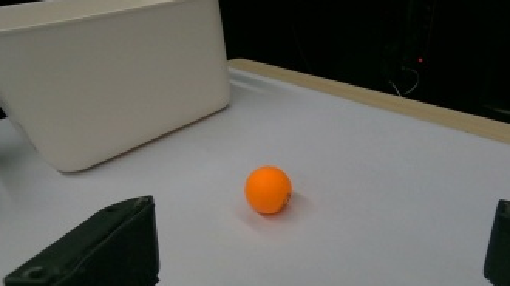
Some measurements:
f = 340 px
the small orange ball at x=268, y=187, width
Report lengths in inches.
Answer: 1.5
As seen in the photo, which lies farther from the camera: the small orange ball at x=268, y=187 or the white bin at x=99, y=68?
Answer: white bin
